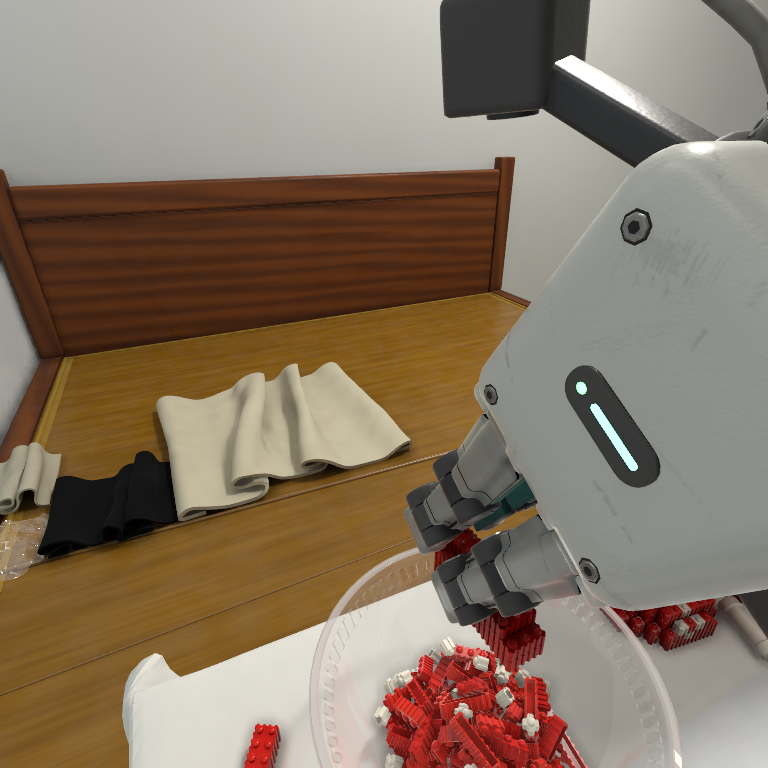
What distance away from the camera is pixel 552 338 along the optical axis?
75mm

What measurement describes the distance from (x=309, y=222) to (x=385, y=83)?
50.9 cm

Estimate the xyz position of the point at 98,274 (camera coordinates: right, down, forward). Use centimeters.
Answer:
(-80.5, -30.9, 132.2)

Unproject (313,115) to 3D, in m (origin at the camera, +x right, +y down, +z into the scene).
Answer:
(-0.219, -0.835, 1.457)

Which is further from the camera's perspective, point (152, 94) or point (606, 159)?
point (606, 159)

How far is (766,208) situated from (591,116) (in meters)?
0.048

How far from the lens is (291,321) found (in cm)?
162.0

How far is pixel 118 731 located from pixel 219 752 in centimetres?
37.6

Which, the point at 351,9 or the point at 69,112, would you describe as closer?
the point at 69,112

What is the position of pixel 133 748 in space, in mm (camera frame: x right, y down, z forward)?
(-126, 183, 236)

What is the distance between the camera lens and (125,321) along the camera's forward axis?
1.401 m

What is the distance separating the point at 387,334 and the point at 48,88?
1.088 metres

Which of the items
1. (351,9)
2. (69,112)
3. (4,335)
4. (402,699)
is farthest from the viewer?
(351,9)

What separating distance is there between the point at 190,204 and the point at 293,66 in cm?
51.2

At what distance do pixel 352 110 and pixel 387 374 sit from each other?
891mm

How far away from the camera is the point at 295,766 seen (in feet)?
0.742

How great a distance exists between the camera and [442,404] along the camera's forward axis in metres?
1.103

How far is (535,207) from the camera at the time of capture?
1946 millimetres

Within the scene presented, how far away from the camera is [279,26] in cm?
132.7

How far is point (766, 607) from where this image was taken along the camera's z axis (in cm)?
8.0

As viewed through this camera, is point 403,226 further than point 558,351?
Yes

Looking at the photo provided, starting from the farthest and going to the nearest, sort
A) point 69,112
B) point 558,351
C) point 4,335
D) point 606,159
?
point 606,159
point 69,112
point 4,335
point 558,351

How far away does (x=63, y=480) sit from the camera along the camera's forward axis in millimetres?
826
